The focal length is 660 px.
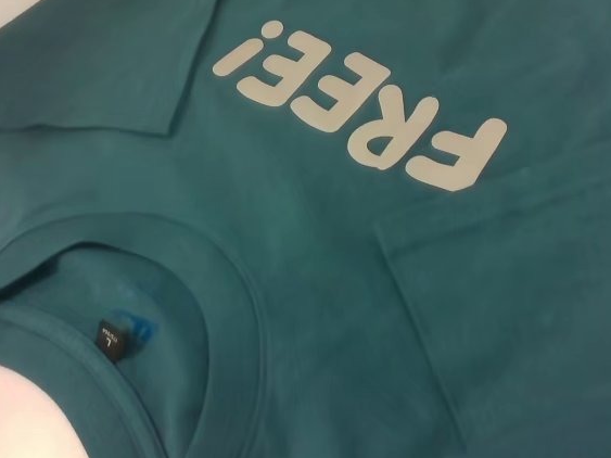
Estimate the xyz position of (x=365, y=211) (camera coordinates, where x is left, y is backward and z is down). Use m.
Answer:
(-0.033, -0.367, -0.010)

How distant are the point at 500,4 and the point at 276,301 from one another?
24.8cm

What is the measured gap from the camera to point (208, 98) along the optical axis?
429mm

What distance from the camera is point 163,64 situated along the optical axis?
44.9cm

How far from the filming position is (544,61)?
0.403 metres

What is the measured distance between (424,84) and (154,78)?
0.179 m

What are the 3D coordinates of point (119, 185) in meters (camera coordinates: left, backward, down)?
(0.113, -0.400, -0.027)

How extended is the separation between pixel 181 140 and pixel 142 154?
0.085 ft

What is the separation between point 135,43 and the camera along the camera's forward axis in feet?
1.527

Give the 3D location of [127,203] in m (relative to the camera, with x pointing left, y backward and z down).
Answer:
(0.106, -0.393, -0.015)

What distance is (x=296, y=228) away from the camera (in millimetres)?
368

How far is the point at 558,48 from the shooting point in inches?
16.00

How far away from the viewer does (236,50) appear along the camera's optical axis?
44.7 centimetres

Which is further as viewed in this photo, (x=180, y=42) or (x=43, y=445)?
(x=180, y=42)

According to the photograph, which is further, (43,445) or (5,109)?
(5,109)

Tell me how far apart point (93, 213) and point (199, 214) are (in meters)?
0.064

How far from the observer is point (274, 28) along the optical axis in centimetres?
45.0

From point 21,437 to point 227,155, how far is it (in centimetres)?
19.1

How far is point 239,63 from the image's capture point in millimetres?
440

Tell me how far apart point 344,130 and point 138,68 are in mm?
156
